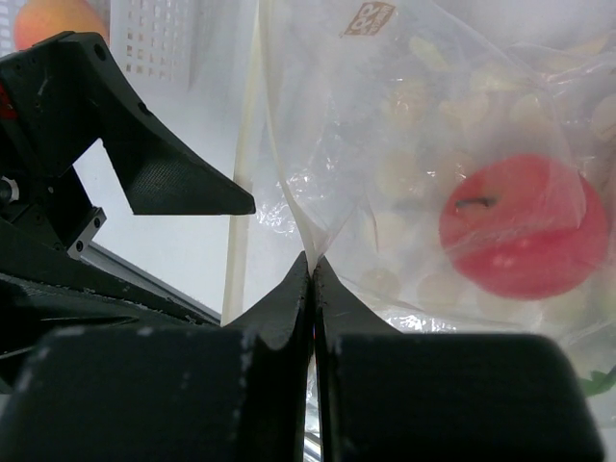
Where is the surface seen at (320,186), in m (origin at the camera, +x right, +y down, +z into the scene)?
(0.007, -0.037, 0.301)

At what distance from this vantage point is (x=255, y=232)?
33.8 centimetres

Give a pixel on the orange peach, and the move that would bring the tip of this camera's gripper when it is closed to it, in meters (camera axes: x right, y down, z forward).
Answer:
(53, 19), offset (-0.223, -0.201, 0.173)

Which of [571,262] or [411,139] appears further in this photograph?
[411,139]

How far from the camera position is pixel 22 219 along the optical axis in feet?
0.561

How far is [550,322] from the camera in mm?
246

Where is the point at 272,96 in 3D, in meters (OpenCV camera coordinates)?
(-0.032, -0.111, 0.306)

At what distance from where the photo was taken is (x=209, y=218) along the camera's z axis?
1.181ft

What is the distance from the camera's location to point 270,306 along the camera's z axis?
0.099m

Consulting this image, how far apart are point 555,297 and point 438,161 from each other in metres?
0.117

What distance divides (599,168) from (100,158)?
45.2 cm

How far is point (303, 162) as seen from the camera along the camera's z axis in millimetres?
304

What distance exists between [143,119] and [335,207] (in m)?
0.152

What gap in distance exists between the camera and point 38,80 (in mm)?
175

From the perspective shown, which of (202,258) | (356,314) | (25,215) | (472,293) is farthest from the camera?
(202,258)

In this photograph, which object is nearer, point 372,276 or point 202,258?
point 372,276

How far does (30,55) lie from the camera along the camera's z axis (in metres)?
0.170

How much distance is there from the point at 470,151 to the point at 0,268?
0.832 feet
